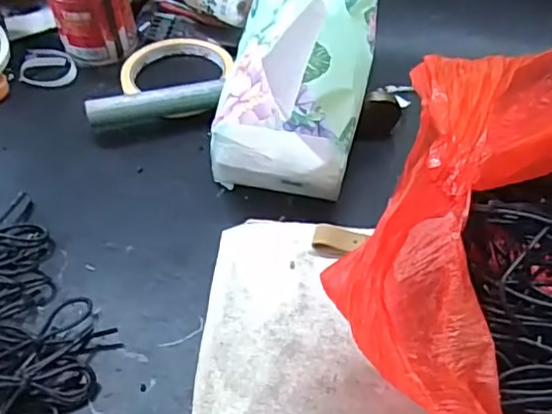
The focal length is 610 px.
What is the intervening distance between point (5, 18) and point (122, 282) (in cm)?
32.4

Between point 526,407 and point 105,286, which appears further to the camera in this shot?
point 105,286

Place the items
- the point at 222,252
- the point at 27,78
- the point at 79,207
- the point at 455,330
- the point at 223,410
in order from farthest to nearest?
the point at 27,78
the point at 79,207
the point at 222,252
the point at 223,410
the point at 455,330

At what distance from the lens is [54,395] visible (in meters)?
0.33

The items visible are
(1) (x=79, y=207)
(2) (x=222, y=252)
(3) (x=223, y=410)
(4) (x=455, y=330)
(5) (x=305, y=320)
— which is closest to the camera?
(4) (x=455, y=330)

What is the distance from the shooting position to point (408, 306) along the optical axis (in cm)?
27.5

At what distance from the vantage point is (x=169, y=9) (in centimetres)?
56.9

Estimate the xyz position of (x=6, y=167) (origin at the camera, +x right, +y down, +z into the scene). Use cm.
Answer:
(-20.0, -2.9, 46.0)

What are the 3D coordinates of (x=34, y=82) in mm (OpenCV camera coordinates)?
(-203, -105, 526)

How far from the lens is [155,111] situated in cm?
47.5

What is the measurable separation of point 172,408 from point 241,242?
4.15 inches

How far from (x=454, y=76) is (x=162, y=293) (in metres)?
0.22

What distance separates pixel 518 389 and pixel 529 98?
0.21 meters

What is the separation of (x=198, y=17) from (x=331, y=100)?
23.4 cm

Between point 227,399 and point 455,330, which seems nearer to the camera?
point 455,330

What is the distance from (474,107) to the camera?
10.92 inches

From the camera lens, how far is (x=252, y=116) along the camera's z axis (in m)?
0.39

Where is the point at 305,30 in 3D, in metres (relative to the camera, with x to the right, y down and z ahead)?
(0.018, -0.108, 0.378)

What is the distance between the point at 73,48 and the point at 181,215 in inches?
8.47

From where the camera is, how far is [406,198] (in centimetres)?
25.2

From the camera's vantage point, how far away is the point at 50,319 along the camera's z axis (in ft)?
1.19

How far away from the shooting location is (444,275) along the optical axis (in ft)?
0.87
